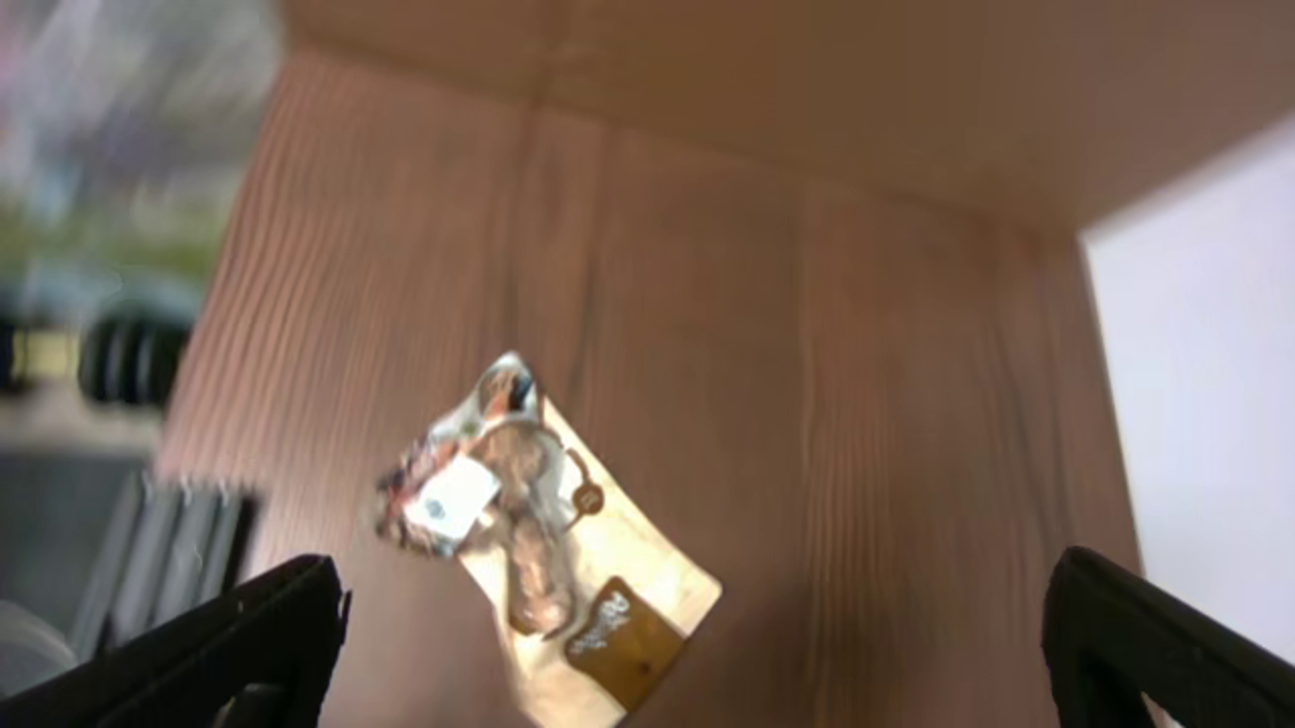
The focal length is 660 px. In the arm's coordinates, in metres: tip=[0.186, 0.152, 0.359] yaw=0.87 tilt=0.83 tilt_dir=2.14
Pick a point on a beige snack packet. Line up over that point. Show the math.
Beige snack packet: at (500, 496)
Spot straight below the gripper: (472, 587)
Error right in the picture ≈ 0.010 m
Error up in the picture ≈ 0.055 m
Picture right, in the arm's axes = (cos(yaw), sin(yaw)) = (cos(0.87), sin(0.87)) = (0.645, 0.764)
Picture up, in the arm's axes = (-sin(yaw), cos(yaw)) = (-0.764, 0.645)
Move = error right * picture right + error up * picture up = 0.010 * (0.645, 0.764) + 0.055 * (-0.764, 0.645) = (-0.036, 0.043) m
Goal = tip + move = (0.186, 0.152) + (-0.036, 0.043) = (0.150, 0.195) m
Distance to move = sqrt((-0.036)^2 + 0.043^2) = 0.056 m
Lined up before moving (within 0.02 m)? 0.056 >= 0.02, so no
